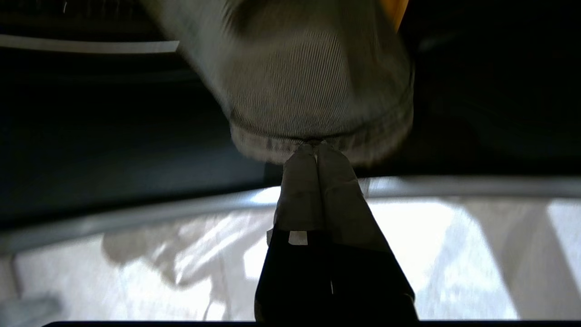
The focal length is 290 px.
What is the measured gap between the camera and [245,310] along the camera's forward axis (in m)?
0.693

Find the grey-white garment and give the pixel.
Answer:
[313,90]

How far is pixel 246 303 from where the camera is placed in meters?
0.690

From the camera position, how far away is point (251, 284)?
0.675 meters
